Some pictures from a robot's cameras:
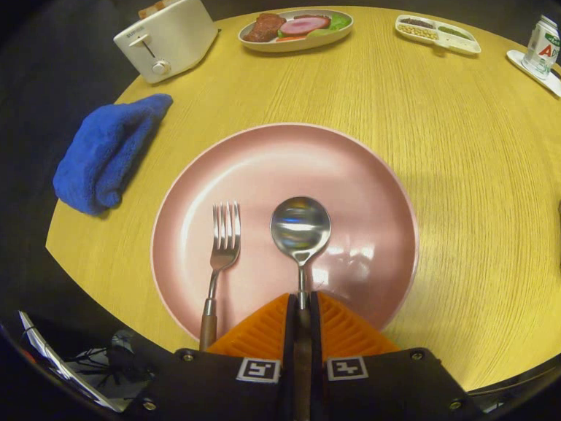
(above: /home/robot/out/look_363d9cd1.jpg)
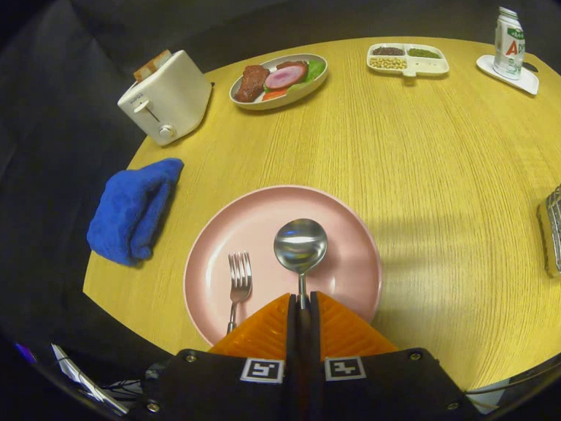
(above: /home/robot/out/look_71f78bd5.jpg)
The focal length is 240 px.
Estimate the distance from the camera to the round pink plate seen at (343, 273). 7.3 in.
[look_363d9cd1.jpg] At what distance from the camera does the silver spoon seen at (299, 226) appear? 6.1 in.
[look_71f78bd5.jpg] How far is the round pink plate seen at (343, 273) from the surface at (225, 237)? 5.0 in.
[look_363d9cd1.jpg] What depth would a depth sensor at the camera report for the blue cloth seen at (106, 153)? 7.8 in.
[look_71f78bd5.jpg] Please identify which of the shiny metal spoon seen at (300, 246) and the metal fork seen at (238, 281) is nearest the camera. The shiny metal spoon.
